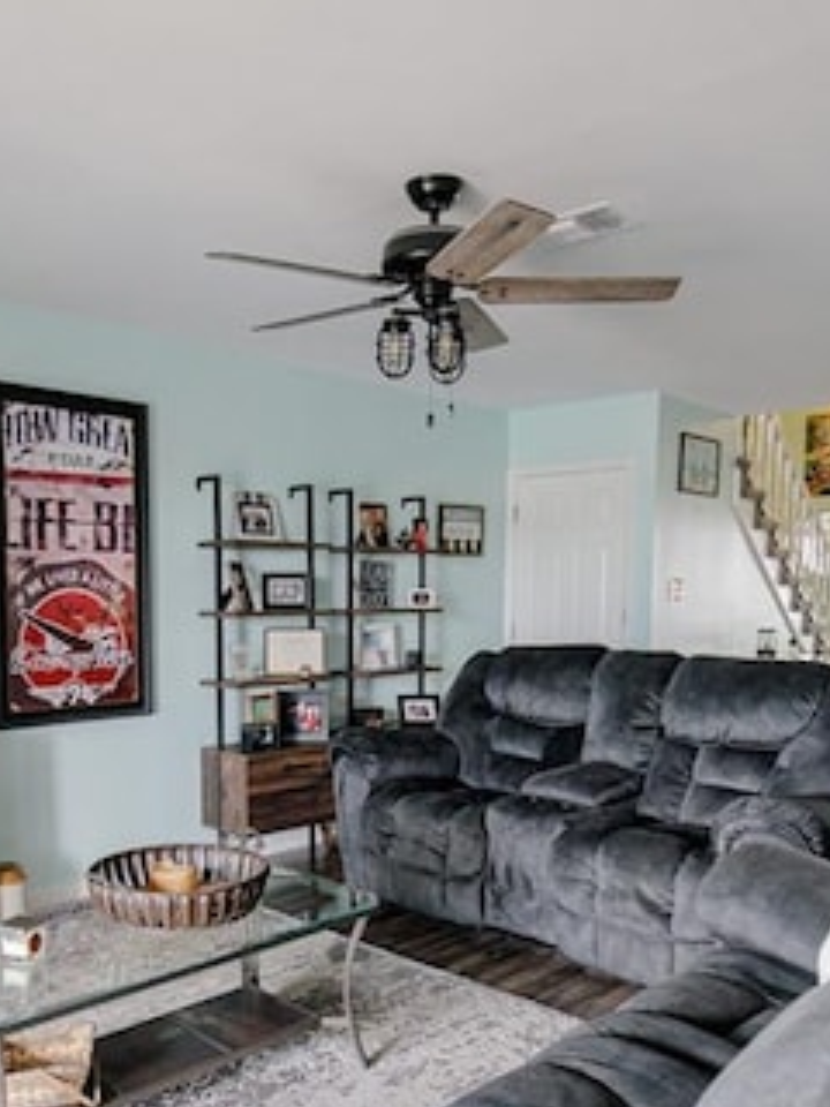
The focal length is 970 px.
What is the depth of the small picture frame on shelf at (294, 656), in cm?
469.1
